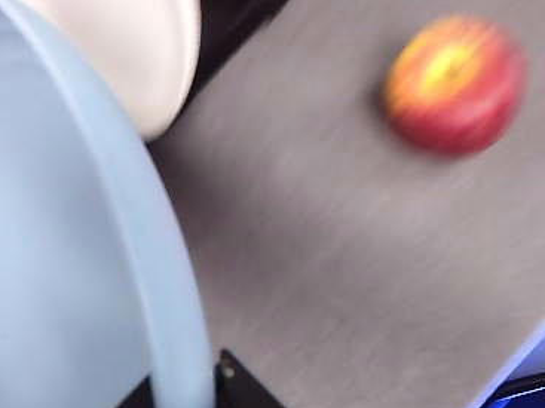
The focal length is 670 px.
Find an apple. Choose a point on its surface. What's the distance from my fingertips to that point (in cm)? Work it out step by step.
Where the fingertips would meet: pixel (199, 372), depth ≈ 13.3 cm
Apple: pixel (458, 76), depth ≈ 37.5 cm
Ahead = object depth − fingertip depth = 37.5 − 13.3 = 24.2 cm
Right of the fingertips ≈ 14.3 cm
Down from the fingertips ≈ -11.6 cm
Straight-line distance = √(ahead² + right² + down²) = √(24.2² + 14.3² + (-11.6)²) = 30.4 cm
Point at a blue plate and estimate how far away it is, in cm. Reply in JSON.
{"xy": [15, 281], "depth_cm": 20.3}
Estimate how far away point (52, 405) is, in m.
0.195
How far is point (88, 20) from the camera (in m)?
0.429
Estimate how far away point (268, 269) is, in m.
0.417
